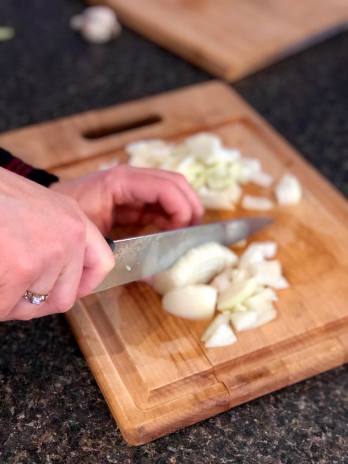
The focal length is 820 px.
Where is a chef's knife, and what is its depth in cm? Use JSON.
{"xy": [171, 248], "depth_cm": 77.1}
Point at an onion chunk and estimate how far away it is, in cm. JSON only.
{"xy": [191, 302], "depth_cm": 75.0}
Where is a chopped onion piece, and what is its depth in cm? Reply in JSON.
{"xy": [195, 267], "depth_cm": 77.9}
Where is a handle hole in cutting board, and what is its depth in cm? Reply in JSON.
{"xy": [121, 128], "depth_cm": 98.0}
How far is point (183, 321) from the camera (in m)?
0.754
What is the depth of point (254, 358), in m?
0.729
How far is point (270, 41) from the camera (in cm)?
112.6
